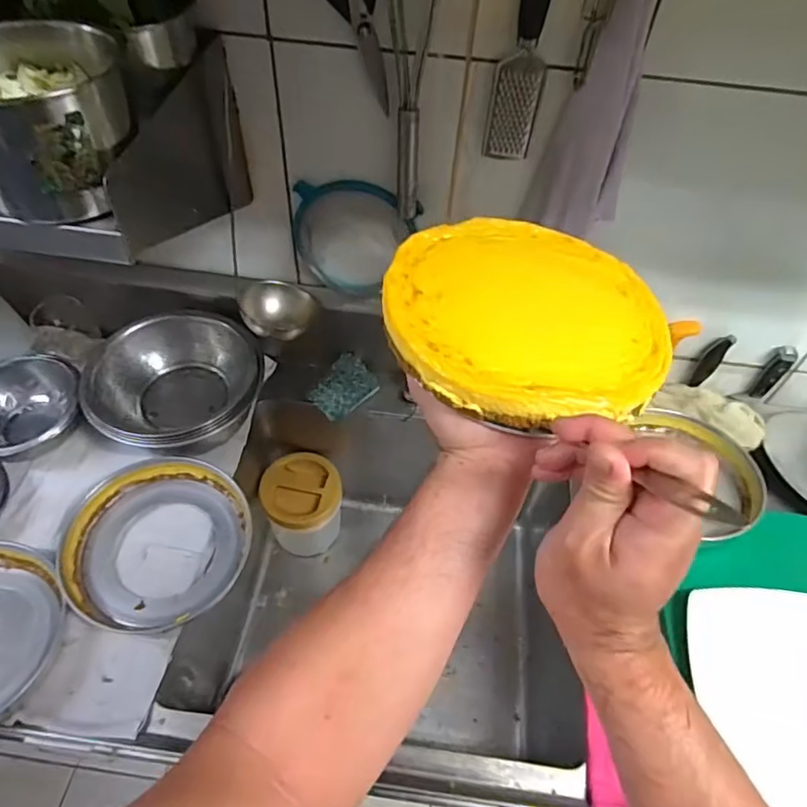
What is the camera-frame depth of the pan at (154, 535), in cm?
75.5
